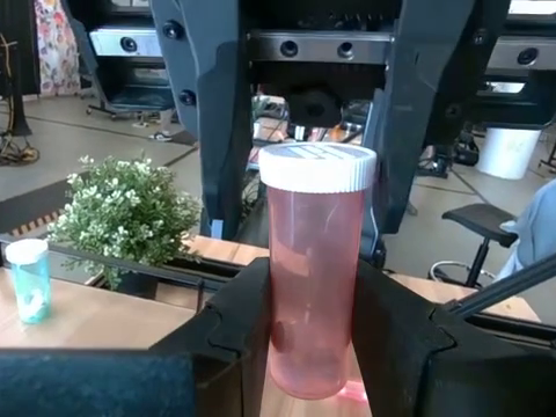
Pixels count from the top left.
the surface at (374, 350)–the pink bottle seen at (312, 278) distance	0.8 in
viewer distance to the surface at (414, 57)	4.3 in
the pink bottle seen at (312, 278) depth value	3.5 in
